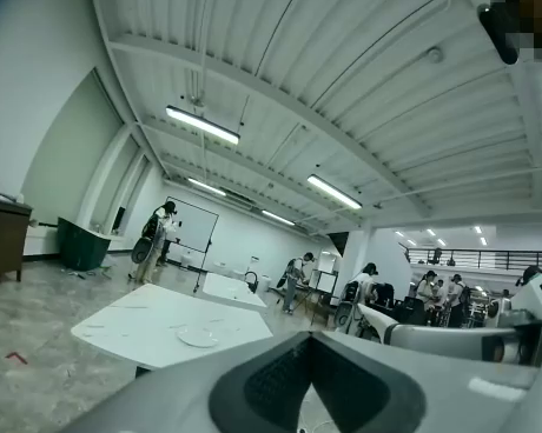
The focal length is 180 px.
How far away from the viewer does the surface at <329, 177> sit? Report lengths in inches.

~126.0 in

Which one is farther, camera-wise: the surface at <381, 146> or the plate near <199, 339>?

The surface at <381, 146>

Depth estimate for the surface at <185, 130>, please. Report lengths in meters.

~3.395 m

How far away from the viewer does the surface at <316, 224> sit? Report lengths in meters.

~4.840 m

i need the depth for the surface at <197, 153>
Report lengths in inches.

~165.3 in

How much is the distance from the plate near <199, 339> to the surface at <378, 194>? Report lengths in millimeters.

~3485 mm

